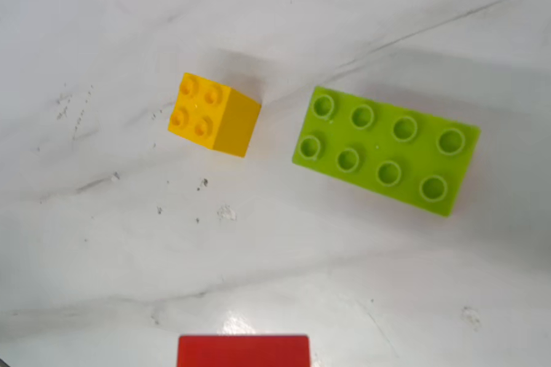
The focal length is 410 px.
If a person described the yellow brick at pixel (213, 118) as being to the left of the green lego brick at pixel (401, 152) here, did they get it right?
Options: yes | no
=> yes
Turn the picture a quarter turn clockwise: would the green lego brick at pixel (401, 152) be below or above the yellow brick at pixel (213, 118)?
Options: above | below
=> below
